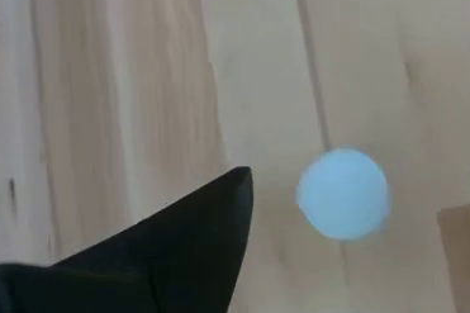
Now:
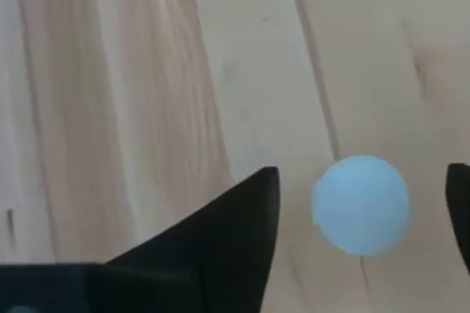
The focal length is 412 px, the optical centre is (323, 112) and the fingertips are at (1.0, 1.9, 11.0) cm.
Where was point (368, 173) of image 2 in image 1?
[353, 165]
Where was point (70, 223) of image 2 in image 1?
[70, 197]
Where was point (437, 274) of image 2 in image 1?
[412, 260]
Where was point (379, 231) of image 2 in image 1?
[360, 219]
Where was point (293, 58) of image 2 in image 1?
[290, 52]
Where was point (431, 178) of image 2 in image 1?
[414, 173]
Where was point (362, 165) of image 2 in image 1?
[348, 158]
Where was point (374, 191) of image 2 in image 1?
[358, 183]
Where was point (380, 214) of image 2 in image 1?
[362, 204]
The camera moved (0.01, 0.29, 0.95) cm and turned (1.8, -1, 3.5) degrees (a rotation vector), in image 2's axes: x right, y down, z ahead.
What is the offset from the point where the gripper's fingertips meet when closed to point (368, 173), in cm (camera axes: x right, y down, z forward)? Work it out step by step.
In image 1: (353, 165)
Lens distortion: small
Corrected for the turn = (353, 165) rotated by (-1.8, 1, -3.5) degrees = (364, 176)
Disparity in x = 364 - 368 = -4 px, too small to triangulate
Depth by eye: about 11.0 cm
Right of the camera = (x - centre x) * depth / focal length = (368 - 323) * 11.0 / 412 = 1.2 cm
Down from the camera = (y - centre y) * depth / focal length = (173 - 112) * 11.0 / 412 = 1.6 cm
Offset = (right, down, depth) - fingertips = (1.2, 1.6, 11.0) - (1.0, 1.9, 11.0) = (0.2, -0.3, 0.0) cm
Between the fingers? yes
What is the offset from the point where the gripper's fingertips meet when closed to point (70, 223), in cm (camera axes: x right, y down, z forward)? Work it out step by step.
In image 1: (70, 197)
Lens distortion: small
Corrected for the turn = (70, 197) rotated by (-1.8, 1, -3.5) degrees = (84, 225)
Disparity in x = 84 - 70 = 14 px
Pixels from centre = 84 - 323 = -239 px
Depth = (focal length * move right - pixels from centre * move ahead) / disparity = (412 * 0.01 - (-239) * 0.95) / 14 = (4.12 - (-227.05)) / 14 = 231.17 / 14 = 16.5 cm
Right of the camera: about -10.3 cm
Down from the camera: about 4.5 cm
Offset = (right, down, depth) - fingertips = (-10.3, 4.5, 16.5) - (1.0, 1.9, 11.0) = (-11.3, 2.6, 5.5) cm
Between the fingers? no
